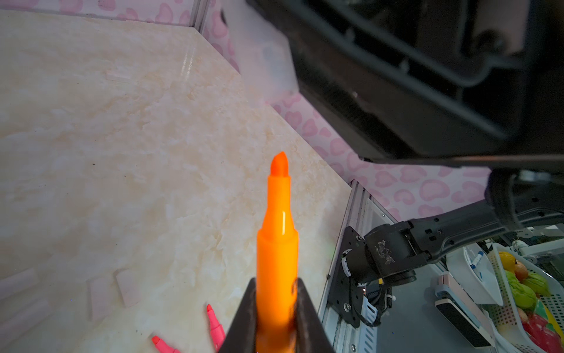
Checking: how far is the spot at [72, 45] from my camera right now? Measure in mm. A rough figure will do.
roughly 358 mm

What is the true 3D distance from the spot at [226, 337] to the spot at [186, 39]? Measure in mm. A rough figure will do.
roughly 706 mm

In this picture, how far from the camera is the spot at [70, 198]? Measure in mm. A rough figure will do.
roughly 240 mm

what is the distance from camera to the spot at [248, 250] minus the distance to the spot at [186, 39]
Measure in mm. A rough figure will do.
roughly -247 mm

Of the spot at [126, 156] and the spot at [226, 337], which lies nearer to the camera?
the spot at [226, 337]

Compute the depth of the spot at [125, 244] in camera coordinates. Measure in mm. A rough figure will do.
roughly 245 mm

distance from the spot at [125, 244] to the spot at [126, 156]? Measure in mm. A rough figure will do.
roughly 131 mm

